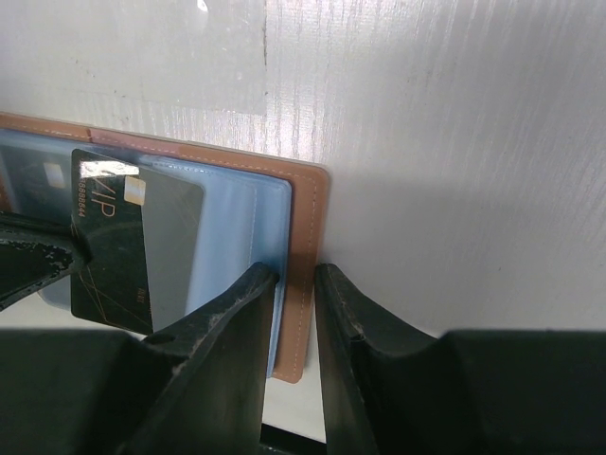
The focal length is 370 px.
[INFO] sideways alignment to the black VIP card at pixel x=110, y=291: Left: 8.6 cm
